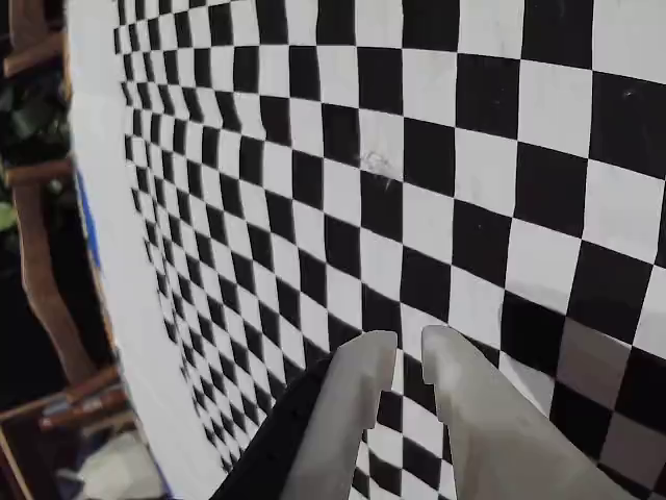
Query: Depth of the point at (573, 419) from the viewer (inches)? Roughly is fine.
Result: 6 in
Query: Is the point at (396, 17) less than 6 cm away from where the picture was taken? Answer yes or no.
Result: no
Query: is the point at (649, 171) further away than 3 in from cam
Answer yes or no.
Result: yes
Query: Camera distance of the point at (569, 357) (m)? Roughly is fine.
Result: 0.14 m
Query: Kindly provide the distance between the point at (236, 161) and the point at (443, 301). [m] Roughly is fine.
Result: 0.12 m
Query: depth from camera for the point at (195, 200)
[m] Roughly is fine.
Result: 0.29 m
